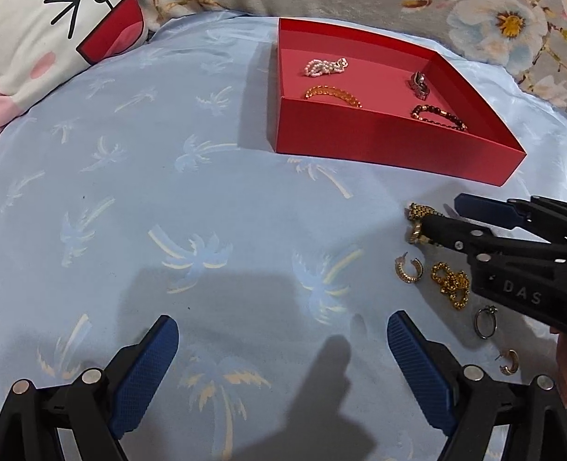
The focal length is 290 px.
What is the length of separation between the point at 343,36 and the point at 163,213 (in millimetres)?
342

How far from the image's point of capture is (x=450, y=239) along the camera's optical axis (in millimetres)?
152

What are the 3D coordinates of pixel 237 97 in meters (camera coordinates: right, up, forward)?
(-0.046, 0.133, 0.261)

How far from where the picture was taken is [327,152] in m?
0.21

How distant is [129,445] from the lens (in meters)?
0.09

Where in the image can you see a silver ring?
(485,321)

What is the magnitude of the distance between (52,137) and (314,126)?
25.6cm

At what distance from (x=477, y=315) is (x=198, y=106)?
286 mm

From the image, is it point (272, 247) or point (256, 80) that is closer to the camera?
point (272, 247)

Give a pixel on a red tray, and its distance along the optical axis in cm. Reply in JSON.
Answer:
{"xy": [374, 151], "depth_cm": 21.0}

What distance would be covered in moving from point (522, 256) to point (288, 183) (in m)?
0.15

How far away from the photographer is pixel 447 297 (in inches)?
6.15

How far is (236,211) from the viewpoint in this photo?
0.579ft

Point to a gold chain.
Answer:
(450, 284)

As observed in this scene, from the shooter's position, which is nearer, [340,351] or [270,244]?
[340,351]

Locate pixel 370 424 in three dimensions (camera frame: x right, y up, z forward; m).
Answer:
(0.043, -0.094, 0.111)

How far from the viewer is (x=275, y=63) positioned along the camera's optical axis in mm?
318

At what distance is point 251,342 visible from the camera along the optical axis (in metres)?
0.13

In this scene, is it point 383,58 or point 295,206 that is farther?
point 383,58

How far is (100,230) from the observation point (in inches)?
6.14
